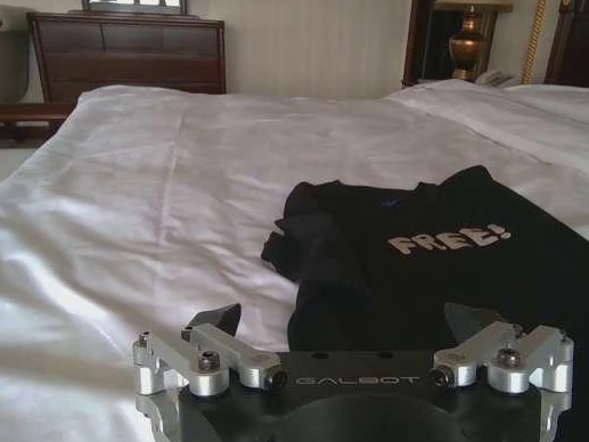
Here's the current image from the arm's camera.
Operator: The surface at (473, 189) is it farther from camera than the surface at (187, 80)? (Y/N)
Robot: N
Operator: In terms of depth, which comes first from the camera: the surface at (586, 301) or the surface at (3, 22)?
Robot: the surface at (586, 301)
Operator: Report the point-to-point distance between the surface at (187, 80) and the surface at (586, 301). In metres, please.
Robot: 2.98 metres
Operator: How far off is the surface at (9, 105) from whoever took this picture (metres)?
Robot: 1.61 metres
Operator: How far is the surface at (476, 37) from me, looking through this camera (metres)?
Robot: 2.47 metres
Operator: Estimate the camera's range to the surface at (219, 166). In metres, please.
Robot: 0.85 metres
